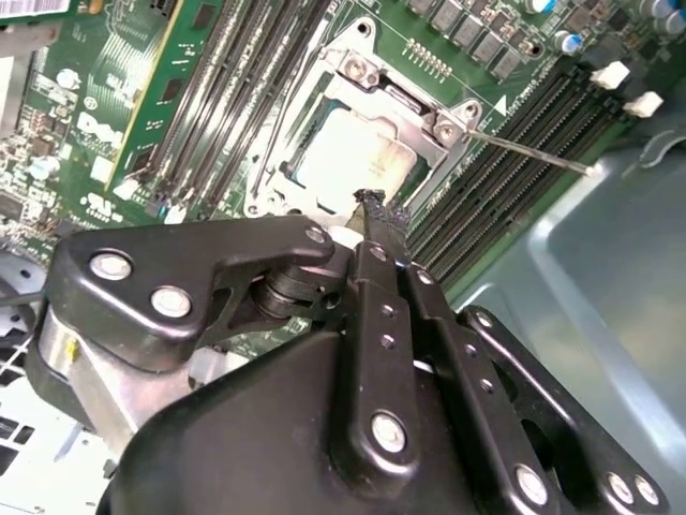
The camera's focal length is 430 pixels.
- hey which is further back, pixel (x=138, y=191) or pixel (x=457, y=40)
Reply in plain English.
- Pixel (x=138, y=191) is more distant.
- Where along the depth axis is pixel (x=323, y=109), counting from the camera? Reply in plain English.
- About 17.7 centimeters from the camera.
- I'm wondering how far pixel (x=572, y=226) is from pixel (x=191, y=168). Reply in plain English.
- roughly 17.6 centimeters
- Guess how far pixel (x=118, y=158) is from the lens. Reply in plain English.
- 16.0 centimeters, roughly.
